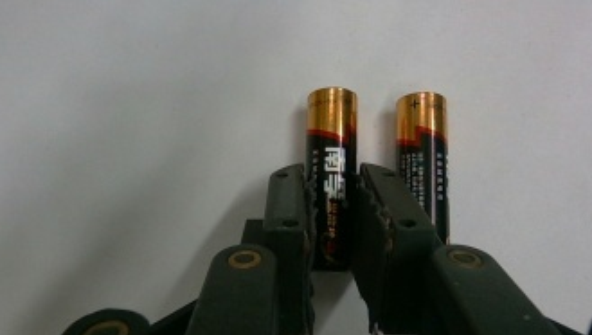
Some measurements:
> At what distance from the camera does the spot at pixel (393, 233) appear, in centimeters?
It's 7.0 cm away.
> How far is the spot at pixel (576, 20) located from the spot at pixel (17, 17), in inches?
Straight line: 7.1 in.
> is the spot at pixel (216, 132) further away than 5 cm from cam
Yes.
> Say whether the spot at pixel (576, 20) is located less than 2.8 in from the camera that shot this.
No.
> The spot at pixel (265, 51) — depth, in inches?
That's 4.8 in.
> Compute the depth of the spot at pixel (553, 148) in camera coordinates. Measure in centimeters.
Maybe 12.2 cm.
